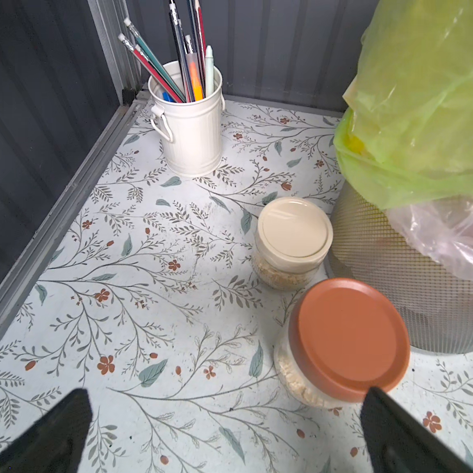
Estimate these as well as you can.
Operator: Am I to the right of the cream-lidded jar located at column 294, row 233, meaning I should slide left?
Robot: no
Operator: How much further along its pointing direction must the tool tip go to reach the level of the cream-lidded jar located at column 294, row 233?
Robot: About 199 mm along the axis.
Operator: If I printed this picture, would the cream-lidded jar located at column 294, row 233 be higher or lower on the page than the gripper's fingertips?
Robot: The cream-lidded jar located at column 294, row 233 is higher in the picture.
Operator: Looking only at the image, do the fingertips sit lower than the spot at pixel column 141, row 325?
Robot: Yes.
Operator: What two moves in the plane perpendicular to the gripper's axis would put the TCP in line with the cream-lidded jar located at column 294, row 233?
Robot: You'd move 73 mm right and 31 mm down.
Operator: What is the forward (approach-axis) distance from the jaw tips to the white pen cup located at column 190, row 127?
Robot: Still 316 mm.
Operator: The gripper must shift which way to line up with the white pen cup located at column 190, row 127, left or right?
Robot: Left, that's it.
